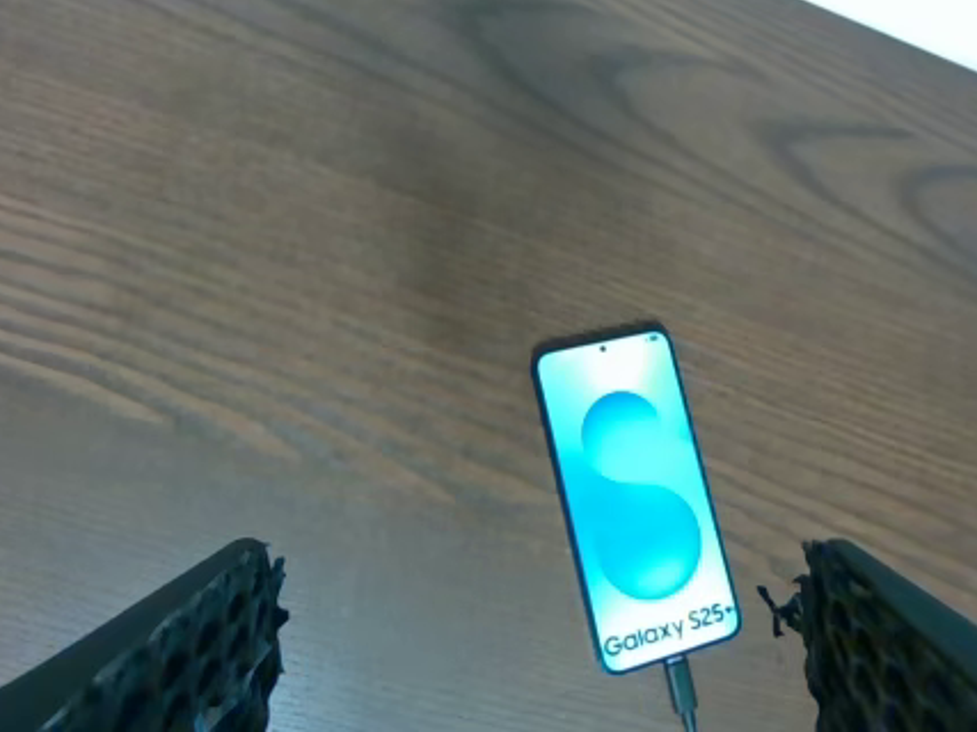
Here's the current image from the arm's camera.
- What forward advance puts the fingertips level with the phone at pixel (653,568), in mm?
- ~200 mm.
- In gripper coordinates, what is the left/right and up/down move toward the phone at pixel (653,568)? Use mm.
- Right by 57 mm / down by 193 mm.
